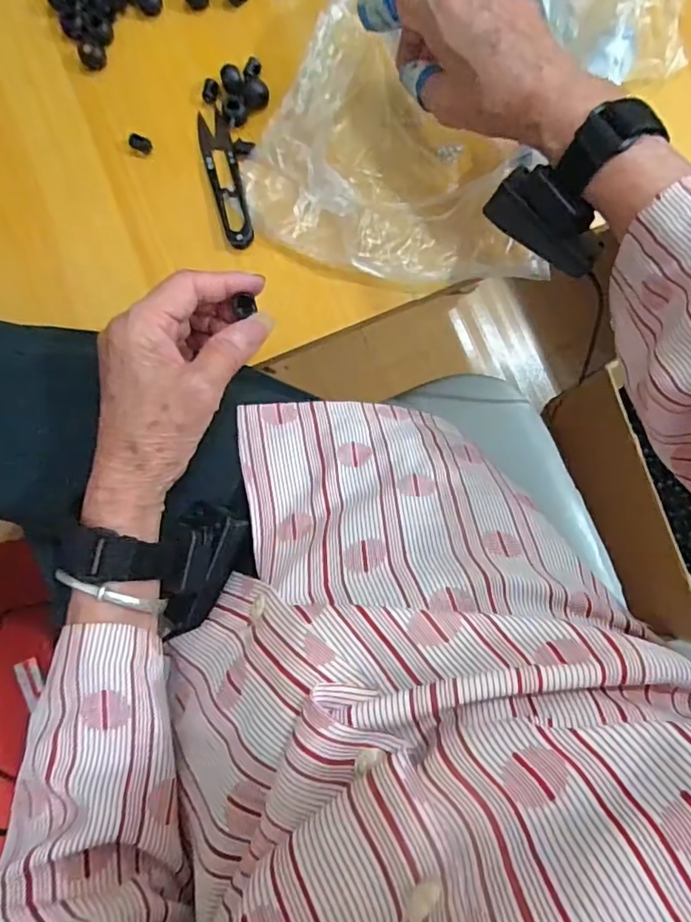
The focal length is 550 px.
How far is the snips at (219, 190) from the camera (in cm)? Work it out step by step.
Edges: (202, 114), (237, 251)
Physical size ≈ 9.7 cm
Size in the image = √((237 - 202)² + (251 - 114)²) = 141 px
Distance = focal length × physical size / size in the image = 550 × 9.7 / 141 = 37.8 cm
